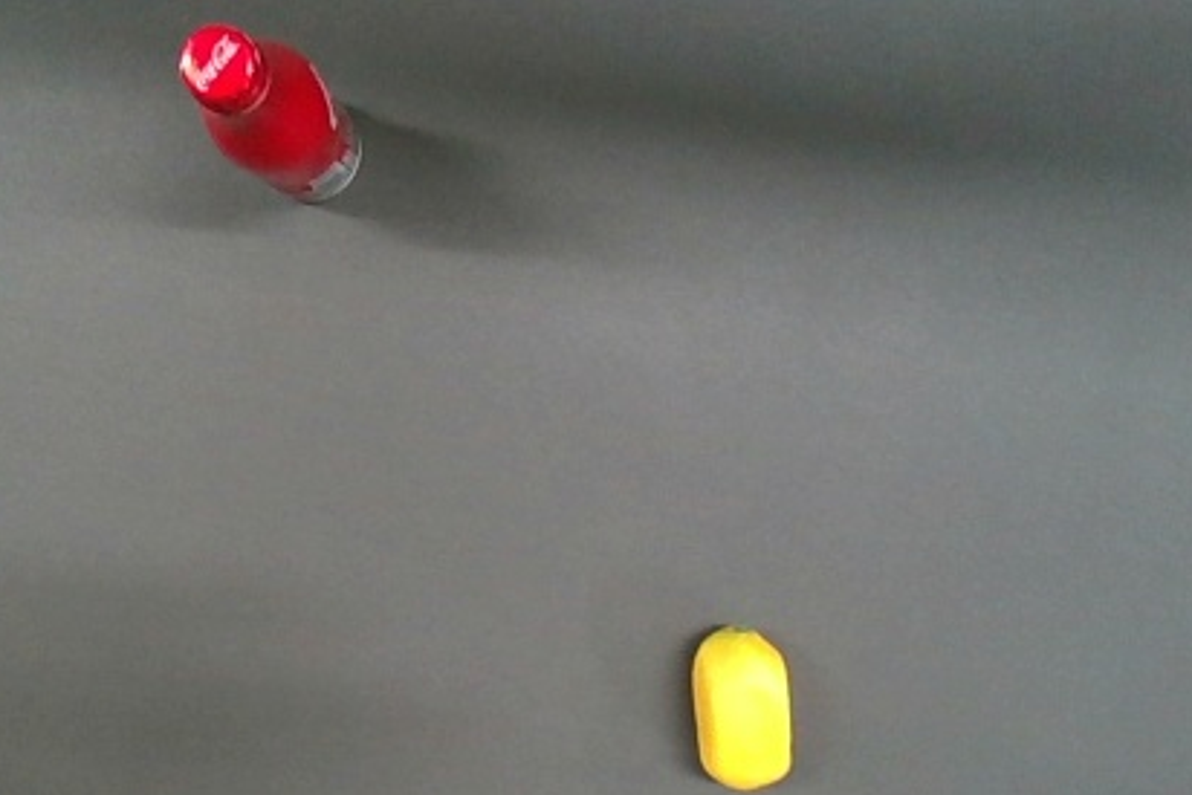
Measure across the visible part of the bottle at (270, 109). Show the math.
Real span ~ 5.0 cm
Opposite edges: (215, 145), (322, 76)
Span in pixels = sqrt((322 - 215)**2 + (145 - 76)**2) = 127 px
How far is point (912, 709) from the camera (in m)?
0.594
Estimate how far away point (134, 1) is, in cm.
55.6
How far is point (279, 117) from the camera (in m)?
0.421
